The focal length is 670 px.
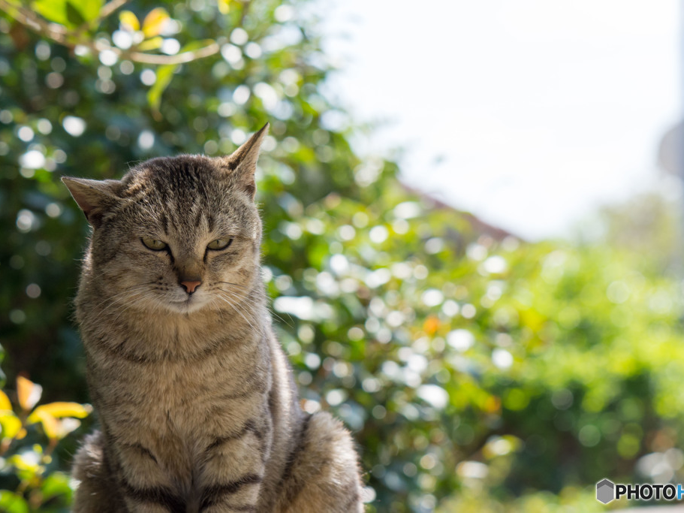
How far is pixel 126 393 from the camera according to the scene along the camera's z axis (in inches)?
65.9

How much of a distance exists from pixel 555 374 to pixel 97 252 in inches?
170

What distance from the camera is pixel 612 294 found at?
6378 mm

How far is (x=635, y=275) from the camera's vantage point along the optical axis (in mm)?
7803

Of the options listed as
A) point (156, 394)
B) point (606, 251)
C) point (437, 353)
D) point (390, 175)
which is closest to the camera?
point (156, 394)

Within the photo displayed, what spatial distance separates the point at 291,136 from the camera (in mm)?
3141

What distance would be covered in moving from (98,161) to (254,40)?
80 cm

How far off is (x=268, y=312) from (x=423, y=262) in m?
1.32

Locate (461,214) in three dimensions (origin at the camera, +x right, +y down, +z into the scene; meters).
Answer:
(0.58, -0.21, 3.26)

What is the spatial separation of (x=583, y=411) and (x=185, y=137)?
3940mm

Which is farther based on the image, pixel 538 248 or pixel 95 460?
pixel 538 248

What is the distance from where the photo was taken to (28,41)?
2635 millimetres

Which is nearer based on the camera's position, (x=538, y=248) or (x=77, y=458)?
(x=77, y=458)

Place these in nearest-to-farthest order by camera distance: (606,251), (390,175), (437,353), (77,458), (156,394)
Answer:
(156,394)
(77,458)
(437,353)
(390,175)
(606,251)

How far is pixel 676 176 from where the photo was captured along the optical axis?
9.99 metres

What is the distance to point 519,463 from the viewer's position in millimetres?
5470

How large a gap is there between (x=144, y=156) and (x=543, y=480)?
14.1 feet

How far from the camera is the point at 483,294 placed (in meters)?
3.00

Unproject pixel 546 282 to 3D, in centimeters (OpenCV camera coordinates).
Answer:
(184, 23, 602)

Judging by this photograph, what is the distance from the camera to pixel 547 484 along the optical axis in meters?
5.39

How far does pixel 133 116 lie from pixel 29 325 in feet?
3.09

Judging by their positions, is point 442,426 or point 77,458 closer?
point 77,458

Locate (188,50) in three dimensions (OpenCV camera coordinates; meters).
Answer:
(-0.51, -0.68, 2.22)
